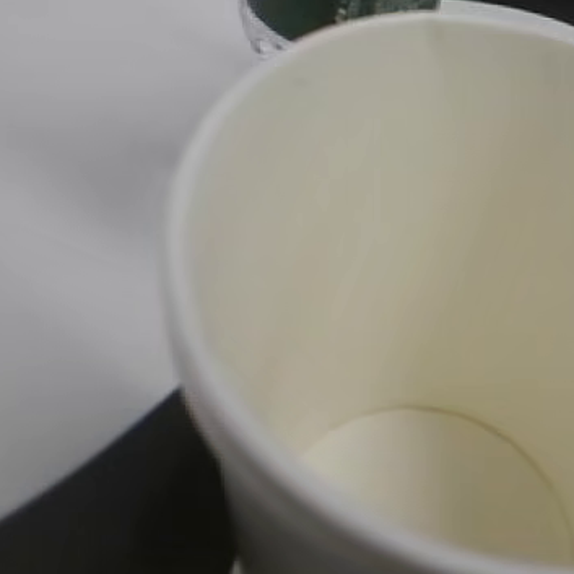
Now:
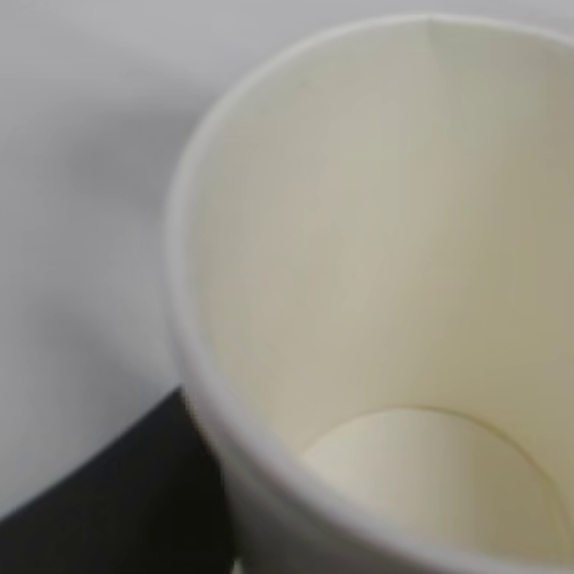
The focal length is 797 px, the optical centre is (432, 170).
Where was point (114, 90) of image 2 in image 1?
[155, 68]
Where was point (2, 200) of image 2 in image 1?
[44, 156]
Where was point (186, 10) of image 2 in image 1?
[226, 4]
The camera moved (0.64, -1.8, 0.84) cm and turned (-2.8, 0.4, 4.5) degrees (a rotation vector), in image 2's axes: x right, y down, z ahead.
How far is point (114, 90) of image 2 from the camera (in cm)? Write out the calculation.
In image 1: (155, 68)
Lens distortion: small
With the camera's turn undone = (155, 68) rotated by (2.8, -0.4, -4.5) degrees = (138, 50)
Disparity in y = 50 - 90 = -40 px
Pixels from centre = 50 - 170 = -120 px
Depth = (focal length * move down - pixels from centre * move ahead) / disparity = (797 * (-1.8) - (-120) * 0.84) / (-40) = (-1434.6 - (-100.8)) / (-40) = -1333.8 / (-40) = 33.3 cm
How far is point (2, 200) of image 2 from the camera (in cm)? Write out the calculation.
In image 1: (44, 156)
Lens distortion: small
With the camera's turn undone = (44, 156) rotated by (2.8, -0.4, -4.5) degrees = (35, 148)
Disparity in y = 148 - 200 = -52 px
Pixels from centre = 148 - 170 = -22 px
Depth = (focal length * move down - pixels from centre * move ahead) / disparity = (797 * (-1.8) - (-22) * 0.84) / (-52) = (-1434.6 - (-18.48)) / (-52) = -1416.12 / (-52) = 27.2 cm
